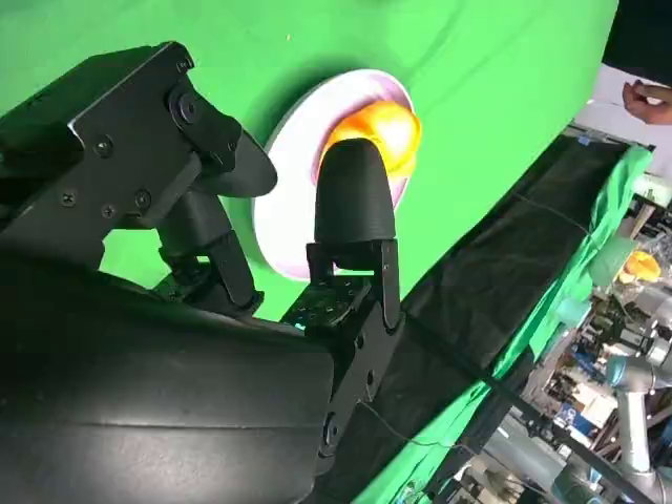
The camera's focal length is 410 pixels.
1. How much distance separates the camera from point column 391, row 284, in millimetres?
126 millimetres
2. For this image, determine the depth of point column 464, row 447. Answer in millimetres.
1066 millimetres
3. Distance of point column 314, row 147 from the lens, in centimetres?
33.6 centimetres
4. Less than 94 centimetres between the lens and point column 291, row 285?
yes
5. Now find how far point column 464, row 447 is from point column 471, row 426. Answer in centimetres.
6.3 centimetres
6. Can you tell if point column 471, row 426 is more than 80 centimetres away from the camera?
yes
